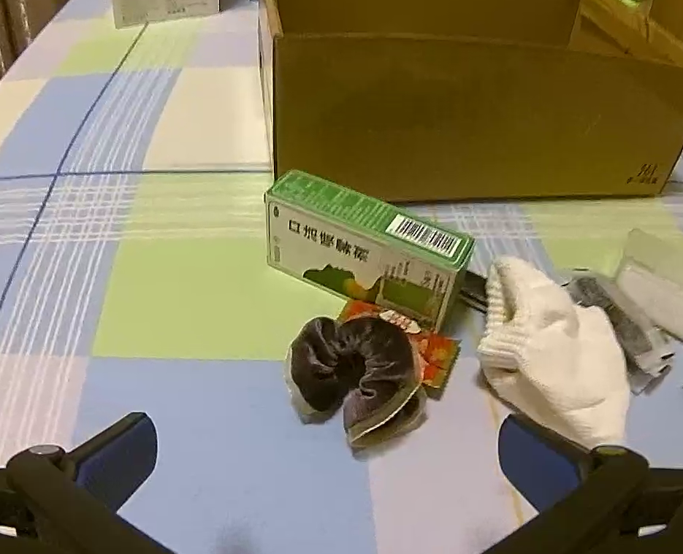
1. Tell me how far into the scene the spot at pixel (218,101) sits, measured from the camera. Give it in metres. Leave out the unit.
0.466
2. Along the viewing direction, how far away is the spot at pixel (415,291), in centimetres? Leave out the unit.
28.9
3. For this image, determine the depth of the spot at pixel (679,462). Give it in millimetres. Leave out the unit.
255
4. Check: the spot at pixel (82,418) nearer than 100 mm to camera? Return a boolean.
false
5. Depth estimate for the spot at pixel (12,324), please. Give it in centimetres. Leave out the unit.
28.8
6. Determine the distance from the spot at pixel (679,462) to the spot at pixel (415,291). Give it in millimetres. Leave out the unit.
185
